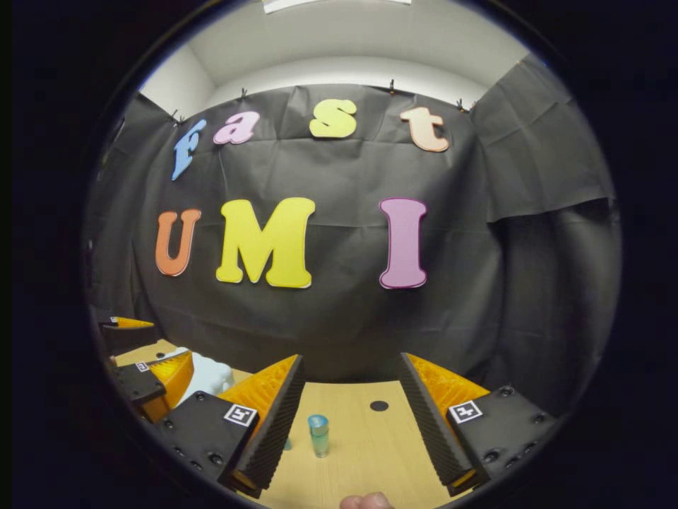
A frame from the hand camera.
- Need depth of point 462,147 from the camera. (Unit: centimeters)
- 76.7 cm
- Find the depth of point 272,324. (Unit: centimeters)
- 63.2 cm
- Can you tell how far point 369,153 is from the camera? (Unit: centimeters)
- 75.0 cm
